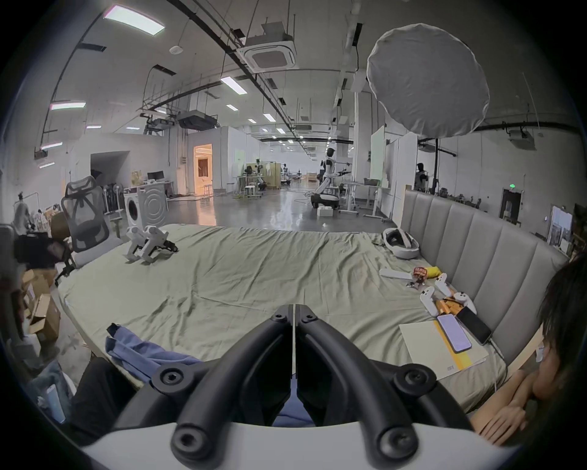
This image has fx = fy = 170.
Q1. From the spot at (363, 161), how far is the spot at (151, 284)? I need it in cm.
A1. 625.6

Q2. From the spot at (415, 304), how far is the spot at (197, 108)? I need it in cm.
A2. 859.0

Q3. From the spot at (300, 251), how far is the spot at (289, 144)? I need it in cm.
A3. 723.2

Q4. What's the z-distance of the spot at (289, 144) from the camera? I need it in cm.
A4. 691.4

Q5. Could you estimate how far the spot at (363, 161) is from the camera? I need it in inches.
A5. 209.1

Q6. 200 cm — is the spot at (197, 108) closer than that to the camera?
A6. Nope.

